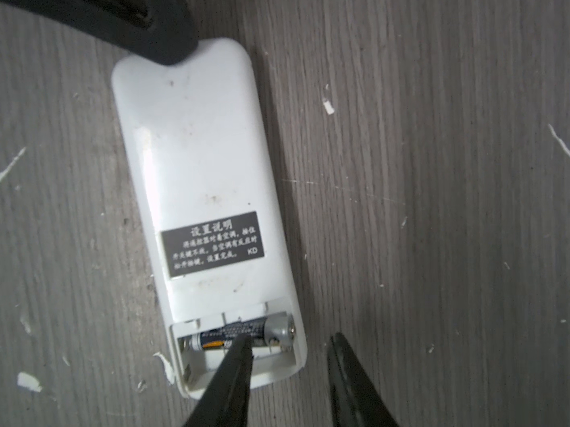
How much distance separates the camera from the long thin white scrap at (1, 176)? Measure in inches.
Around 4.6 inches
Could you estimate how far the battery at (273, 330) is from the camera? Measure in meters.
Around 0.109 meters
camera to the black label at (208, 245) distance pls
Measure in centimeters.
Around 10.6 centimeters
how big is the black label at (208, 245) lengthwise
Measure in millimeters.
Around 37 millimeters
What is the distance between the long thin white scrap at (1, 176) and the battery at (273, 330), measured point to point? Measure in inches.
Around 5.2 inches
